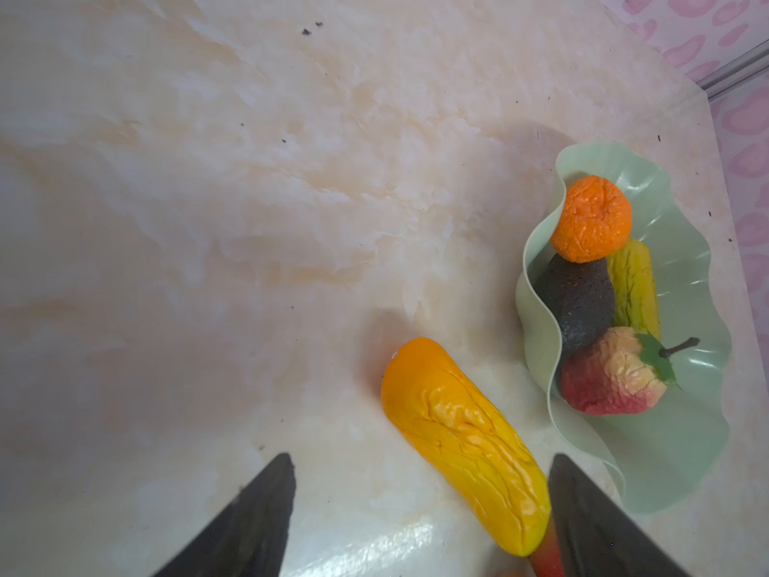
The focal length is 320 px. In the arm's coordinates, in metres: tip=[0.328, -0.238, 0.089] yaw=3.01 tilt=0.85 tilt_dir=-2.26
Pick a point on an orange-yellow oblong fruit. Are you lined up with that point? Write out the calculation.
Orange-yellow oblong fruit: pixel (463, 439)
Going straight down, the gripper lands at: (333, 428)
Error right in the image ~ 0.052 m
Error up in the image ~ -0.003 m
Image right, in the arm's axes = (cos(yaw), sin(yaw)) = (cos(3.01), sin(3.01)) = (-0.991, 0.131)
Image up, in the arm's axes = (-sin(yaw), cos(yaw)) = (-0.131, -0.991)
Move = error right * image right + error up * image up = 0.052 * (-0.991, 0.131) + (-0.003) * (-0.131, -0.991) = (-0.051, 0.010) m
New position = tip + move = (0.328, -0.238) + (-0.051, 0.010) = (0.277, -0.228) m
Length of the move = sqrt((-0.051)**2 + 0.010**2) = 0.052 m
Lined up (within 0.02 m)? 0.052 >= 0.02, so no
